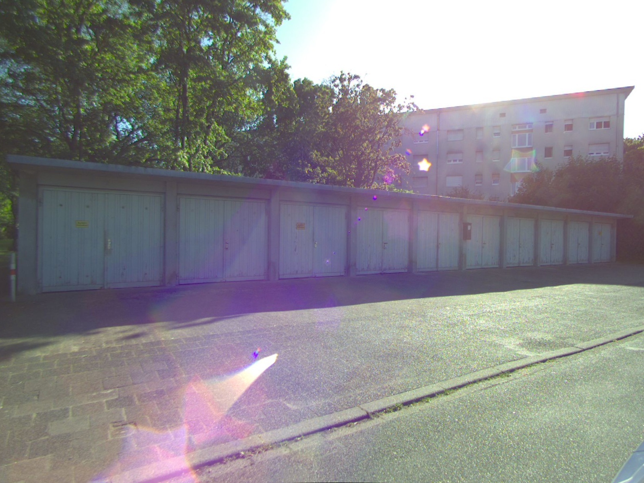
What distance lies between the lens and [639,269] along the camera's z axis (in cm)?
1754

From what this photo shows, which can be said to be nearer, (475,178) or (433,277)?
(433,277)

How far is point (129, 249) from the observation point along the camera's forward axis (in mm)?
9929

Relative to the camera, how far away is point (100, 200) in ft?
31.4

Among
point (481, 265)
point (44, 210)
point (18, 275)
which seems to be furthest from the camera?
point (481, 265)

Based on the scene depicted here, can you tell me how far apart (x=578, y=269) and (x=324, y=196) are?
12.1m

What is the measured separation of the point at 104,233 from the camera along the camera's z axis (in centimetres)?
964

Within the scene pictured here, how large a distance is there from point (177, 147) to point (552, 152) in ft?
148

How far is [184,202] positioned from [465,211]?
1093 centimetres

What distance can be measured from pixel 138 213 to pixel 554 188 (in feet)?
81.6

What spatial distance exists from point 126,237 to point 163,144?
665 cm

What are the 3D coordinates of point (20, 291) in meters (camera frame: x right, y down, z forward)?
(-6.29, 1.00, 8.68)

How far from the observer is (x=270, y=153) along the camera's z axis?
32.0 meters

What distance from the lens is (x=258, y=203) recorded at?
11604mm

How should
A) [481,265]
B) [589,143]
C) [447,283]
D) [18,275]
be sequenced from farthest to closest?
[589,143], [481,265], [447,283], [18,275]

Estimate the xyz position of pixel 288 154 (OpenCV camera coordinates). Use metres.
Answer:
(-2.57, -6.53, 31.11)

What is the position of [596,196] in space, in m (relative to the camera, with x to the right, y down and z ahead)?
(16.98, -2.70, 23.95)

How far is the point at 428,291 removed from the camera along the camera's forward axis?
1015cm

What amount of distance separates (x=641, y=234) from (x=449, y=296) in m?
21.2

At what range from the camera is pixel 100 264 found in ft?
31.5

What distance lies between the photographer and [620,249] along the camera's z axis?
2378 cm

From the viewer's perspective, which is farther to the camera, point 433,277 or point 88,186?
point 433,277

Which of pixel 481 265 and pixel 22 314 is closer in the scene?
pixel 22 314
